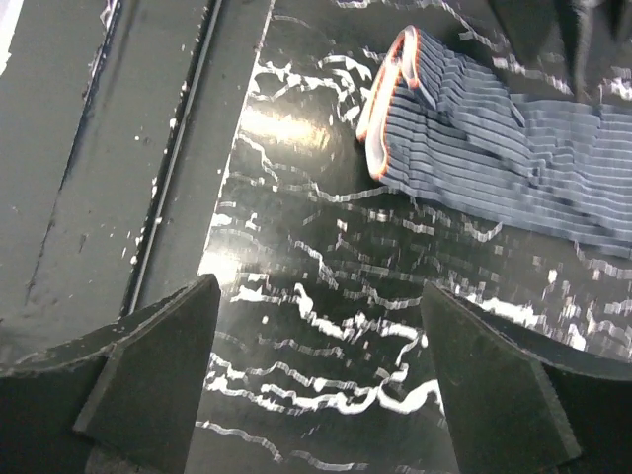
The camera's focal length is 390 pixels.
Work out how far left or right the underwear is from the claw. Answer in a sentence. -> It's 14 cm to the right.
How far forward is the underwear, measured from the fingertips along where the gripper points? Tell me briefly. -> About 13 cm, forward only.
